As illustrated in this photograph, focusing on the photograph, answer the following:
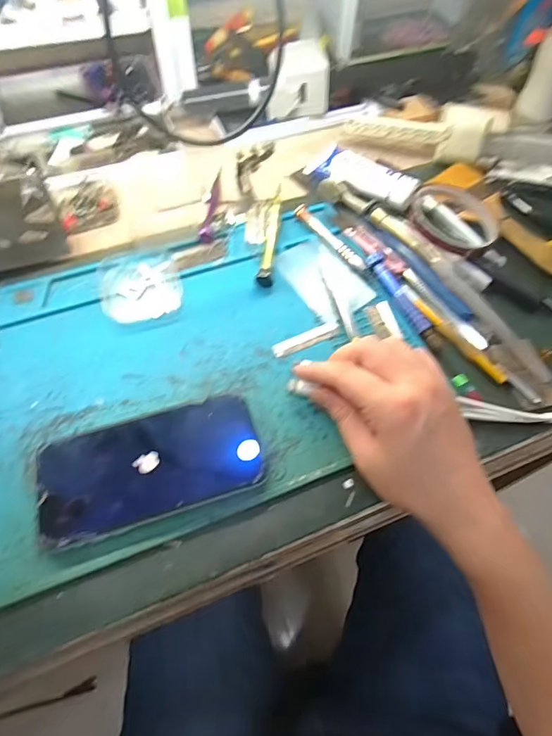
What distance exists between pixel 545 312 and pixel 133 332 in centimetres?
34.6

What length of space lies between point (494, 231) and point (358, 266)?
5.16 inches

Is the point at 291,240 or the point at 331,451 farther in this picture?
the point at 291,240

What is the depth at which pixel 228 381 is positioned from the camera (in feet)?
1.123

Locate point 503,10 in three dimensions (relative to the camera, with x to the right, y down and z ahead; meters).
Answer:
(0.242, -0.380, 0.473)

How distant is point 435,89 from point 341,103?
12.0 cm

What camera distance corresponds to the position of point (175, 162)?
1.553 feet

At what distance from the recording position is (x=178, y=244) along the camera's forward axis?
0.404m

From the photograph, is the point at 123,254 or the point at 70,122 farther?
the point at 70,122

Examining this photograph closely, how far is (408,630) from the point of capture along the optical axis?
0.467 metres

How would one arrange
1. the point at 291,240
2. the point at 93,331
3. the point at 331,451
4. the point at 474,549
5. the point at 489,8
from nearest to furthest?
the point at 474,549, the point at 331,451, the point at 93,331, the point at 291,240, the point at 489,8

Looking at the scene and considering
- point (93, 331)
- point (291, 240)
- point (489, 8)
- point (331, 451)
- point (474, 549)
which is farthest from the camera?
point (489, 8)

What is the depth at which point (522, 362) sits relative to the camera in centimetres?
35.1

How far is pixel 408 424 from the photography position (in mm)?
262

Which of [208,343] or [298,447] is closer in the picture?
[298,447]

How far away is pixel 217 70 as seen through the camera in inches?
20.55

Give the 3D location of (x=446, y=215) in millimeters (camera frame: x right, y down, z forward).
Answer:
(164, -147, 429)

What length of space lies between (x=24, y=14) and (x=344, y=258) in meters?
0.369

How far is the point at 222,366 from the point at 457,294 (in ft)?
0.686

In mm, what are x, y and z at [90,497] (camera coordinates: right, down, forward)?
(-119, 83, 286)

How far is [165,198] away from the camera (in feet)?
1.483

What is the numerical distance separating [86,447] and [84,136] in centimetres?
36.1

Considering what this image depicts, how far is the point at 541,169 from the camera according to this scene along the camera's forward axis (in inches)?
18.14
